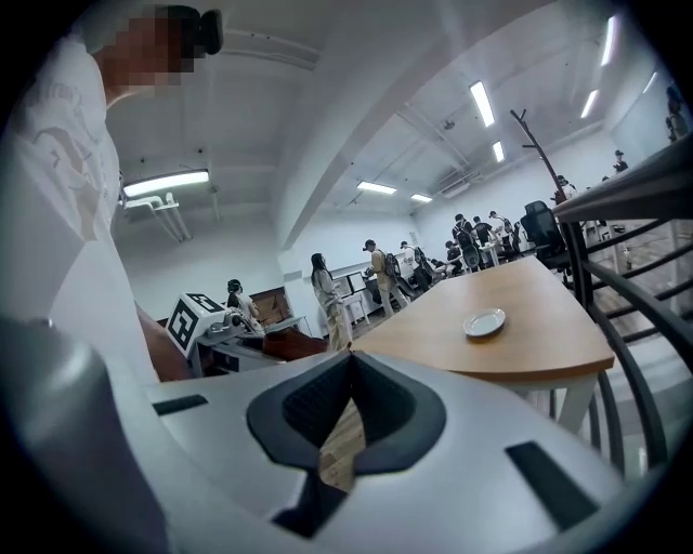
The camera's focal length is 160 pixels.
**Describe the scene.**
A gripper is seen up close in a bright room with white walls and ceiling lights. A table with a small round dish stands just beyond it, and someone in a white top is close by on the left. Several people, some wearing caps and backpacks, are gathered farther back.

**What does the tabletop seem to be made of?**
It seems to be made of wood or a wood-look material.

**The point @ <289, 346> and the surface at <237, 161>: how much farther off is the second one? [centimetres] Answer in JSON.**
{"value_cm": 159}

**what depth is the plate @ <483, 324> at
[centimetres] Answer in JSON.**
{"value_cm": 39}

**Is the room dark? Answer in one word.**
No

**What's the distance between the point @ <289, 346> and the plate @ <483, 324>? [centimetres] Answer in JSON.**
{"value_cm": 50}

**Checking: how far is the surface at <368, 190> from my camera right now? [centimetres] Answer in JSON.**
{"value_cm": 371}

